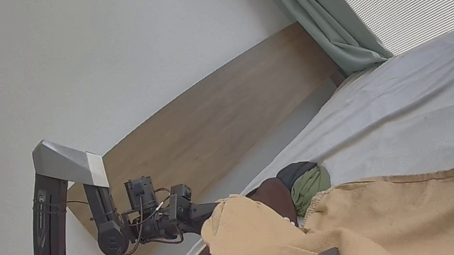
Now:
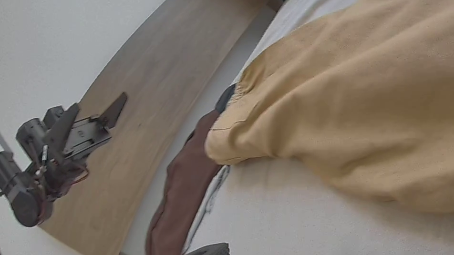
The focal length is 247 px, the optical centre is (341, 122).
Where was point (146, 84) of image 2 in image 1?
[211, 124]
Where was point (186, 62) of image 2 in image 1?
[250, 114]
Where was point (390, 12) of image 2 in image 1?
[451, 197]
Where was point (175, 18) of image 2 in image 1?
[249, 71]
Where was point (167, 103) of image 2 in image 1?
[225, 146]
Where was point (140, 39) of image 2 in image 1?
[215, 82]
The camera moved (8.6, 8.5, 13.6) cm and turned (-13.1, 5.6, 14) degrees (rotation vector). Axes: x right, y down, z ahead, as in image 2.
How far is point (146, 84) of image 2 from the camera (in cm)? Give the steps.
Same point in image 1: (211, 124)
Lens distortion: too large to triangulate
Depth by eye: about 80.6 cm
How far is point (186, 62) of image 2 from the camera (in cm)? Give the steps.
Same point in image 1: (250, 114)
Lens distortion: too large to triangulate
Depth by eye: about 92.8 cm
